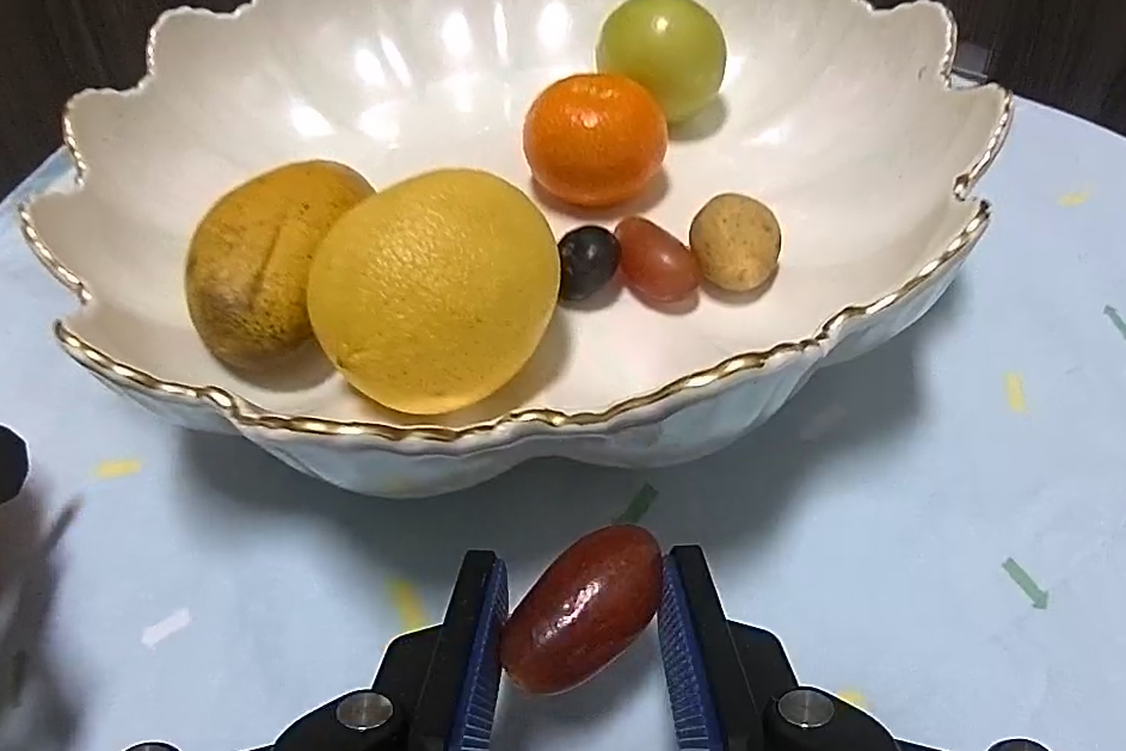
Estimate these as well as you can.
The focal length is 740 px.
[request] Raising the minimum range of a depth filter until one of the green fruit at [665, 42] or the lemon at [434, 284] is dropped, which goes first?
[reply] the lemon
[request] If the goal is to get the pale blue speckled cloth at [1070, 516] farther from the photo's vertical midline, should I tap its left or right side?
[reply] left
